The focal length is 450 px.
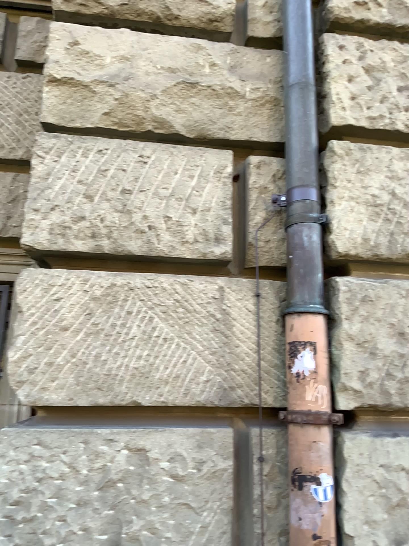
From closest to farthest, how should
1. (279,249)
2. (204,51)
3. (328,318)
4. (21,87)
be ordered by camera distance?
(328,318)
(279,249)
(204,51)
(21,87)

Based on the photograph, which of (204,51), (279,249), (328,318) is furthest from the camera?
(204,51)

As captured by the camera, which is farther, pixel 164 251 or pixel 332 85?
pixel 332 85

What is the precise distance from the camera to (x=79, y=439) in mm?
1386

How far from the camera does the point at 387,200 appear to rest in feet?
5.36

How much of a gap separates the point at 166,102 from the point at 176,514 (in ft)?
4.76

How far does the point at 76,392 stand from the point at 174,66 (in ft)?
4.21

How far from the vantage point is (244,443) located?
1.53 m

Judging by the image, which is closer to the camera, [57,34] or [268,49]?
[57,34]

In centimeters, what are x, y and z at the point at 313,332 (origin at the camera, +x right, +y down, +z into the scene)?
(36, 22, 149)

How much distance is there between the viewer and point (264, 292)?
1613mm

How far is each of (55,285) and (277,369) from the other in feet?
2.63

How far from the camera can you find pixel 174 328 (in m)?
1.52

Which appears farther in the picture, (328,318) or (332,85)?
(332,85)

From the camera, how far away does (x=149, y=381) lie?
1.48 m

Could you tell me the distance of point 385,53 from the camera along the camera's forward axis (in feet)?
6.04

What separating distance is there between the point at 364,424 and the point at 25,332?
1125 millimetres

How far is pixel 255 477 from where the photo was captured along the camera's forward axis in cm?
147

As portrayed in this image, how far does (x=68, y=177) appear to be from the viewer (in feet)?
5.22

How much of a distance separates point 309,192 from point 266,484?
99cm

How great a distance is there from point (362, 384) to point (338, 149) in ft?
2.73

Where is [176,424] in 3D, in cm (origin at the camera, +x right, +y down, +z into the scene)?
(-9, 53, 153)

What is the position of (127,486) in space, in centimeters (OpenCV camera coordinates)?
(-23, 67, 138)
